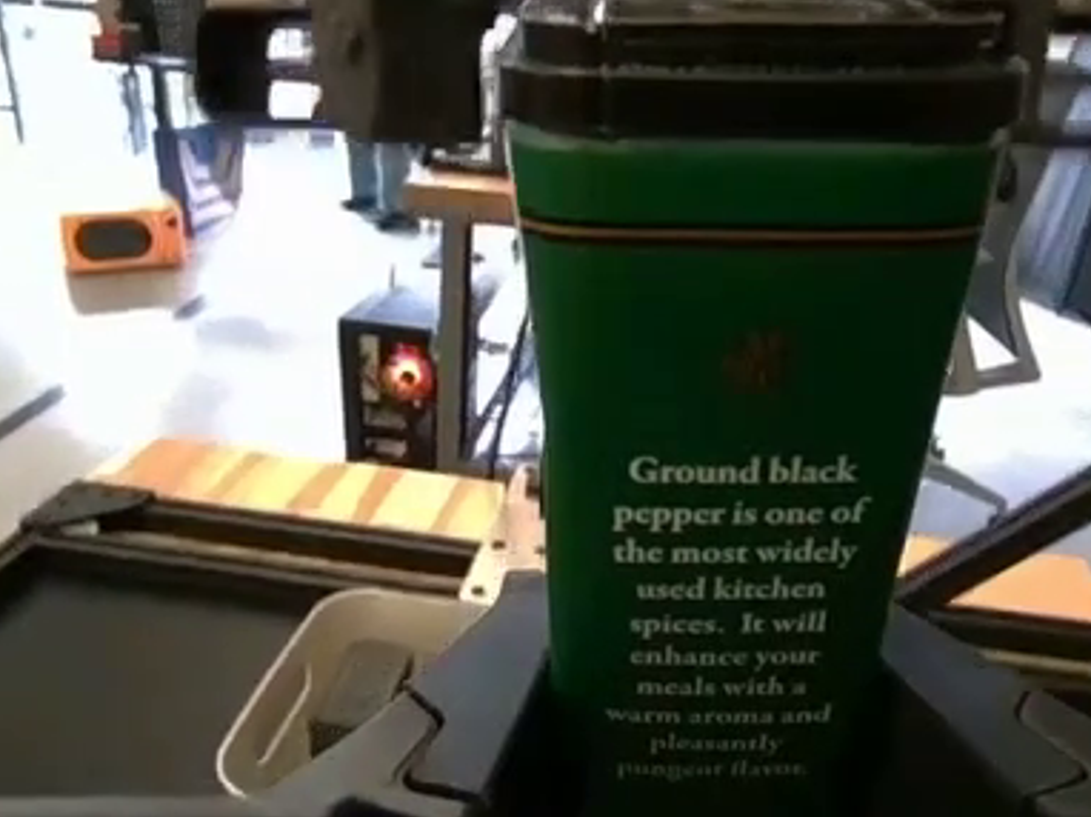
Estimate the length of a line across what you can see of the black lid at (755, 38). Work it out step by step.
Actual size ~ 2.9 cm
Endpoints: (518, 34), (1004, 44)
Size in the image = sqrt((1004 - 518)**2 + (44 - 34)**2) = 486 px
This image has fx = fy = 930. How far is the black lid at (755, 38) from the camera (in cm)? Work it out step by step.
Depth = focal length * actual size / size in the image = 930 * 2.9 / 486 = 5.5 cm
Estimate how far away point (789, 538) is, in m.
0.069
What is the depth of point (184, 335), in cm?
325.9
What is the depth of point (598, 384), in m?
0.063
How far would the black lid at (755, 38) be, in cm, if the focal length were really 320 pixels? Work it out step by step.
Depth = focal length * actual size / size in the image = 320 * 2.9 / 486 = 1.9 cm
